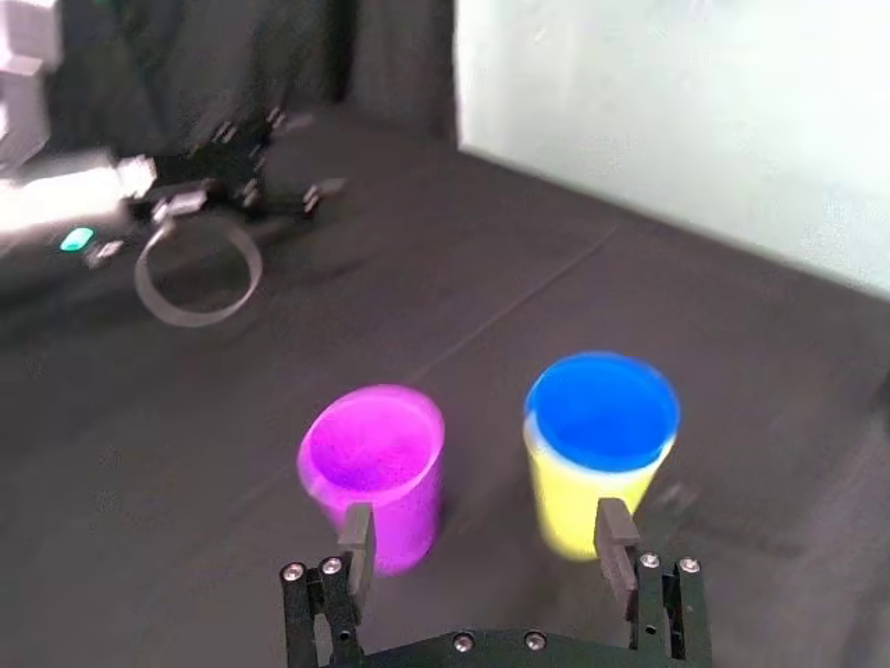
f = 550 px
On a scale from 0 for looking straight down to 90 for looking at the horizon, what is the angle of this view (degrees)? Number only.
49
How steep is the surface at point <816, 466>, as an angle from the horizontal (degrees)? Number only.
0
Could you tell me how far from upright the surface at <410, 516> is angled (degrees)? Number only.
8
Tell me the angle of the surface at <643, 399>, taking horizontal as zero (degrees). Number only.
77
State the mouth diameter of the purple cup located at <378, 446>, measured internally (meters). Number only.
0.060
